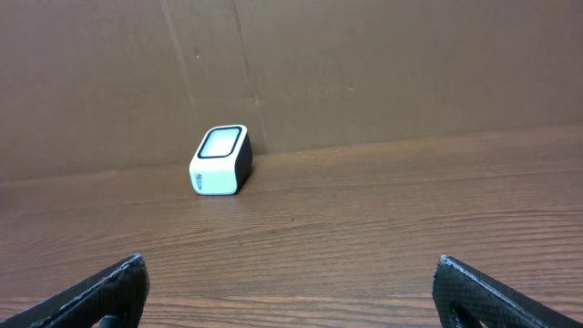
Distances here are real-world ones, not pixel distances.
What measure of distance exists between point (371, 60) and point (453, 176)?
25.4 centimetres

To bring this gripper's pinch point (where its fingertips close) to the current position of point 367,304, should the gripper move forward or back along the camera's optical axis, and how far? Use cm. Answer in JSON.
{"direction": "forward", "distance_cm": 19.0}

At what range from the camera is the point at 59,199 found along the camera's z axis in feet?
2.115

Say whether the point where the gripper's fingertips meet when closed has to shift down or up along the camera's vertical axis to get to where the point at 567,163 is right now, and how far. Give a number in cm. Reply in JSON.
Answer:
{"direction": "up", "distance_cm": 3.3}

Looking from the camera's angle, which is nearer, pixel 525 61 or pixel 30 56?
pixel 525 61

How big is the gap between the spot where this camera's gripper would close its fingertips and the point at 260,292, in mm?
252

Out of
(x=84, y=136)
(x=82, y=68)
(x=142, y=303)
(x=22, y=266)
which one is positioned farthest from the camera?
(x=84, y=136)

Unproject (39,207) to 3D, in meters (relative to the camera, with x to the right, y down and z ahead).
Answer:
(-0.531, 0.095, 0.623)

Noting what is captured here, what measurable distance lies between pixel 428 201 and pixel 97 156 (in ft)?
2.502

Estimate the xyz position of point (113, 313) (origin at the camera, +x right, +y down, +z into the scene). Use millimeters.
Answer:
(-48, 41, 80)

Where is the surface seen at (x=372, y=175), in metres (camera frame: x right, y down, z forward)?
(0.141, 0.022, 0.499)

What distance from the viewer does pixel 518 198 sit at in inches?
15.05

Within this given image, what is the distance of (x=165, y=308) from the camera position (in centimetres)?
32.3

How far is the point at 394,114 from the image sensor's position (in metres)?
0.586

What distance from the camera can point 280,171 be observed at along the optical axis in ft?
1.883

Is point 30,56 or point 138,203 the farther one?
point 30,56

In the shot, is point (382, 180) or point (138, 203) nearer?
point (382, 180)

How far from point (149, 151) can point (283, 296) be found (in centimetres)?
54.9

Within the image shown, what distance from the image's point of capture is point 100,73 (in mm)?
648

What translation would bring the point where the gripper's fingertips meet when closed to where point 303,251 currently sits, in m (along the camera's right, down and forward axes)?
(0.019, 0.075, 0.272)

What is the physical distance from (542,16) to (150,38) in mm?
708

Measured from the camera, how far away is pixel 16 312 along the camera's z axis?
357 millimetres

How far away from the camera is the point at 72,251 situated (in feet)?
1.488

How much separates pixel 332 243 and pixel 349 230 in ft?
0.107

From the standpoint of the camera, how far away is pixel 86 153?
0.748 meters

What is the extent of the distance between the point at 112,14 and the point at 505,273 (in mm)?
762

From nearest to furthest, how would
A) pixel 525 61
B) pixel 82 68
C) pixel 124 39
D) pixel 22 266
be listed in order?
pixel 22 266
pixel 525 61
pixel 124 39
pixel 82 68
